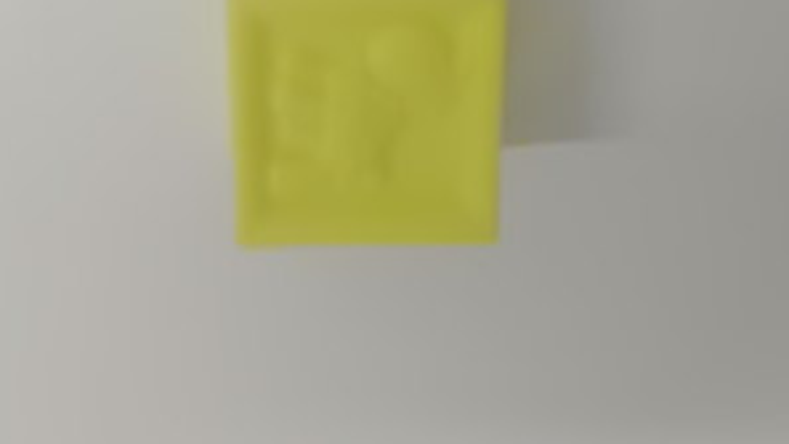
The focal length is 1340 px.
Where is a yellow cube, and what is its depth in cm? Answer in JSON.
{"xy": [367, 43], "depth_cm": 25.9}
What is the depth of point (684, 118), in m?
0.315
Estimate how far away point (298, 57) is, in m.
0.260
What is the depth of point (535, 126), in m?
0.316
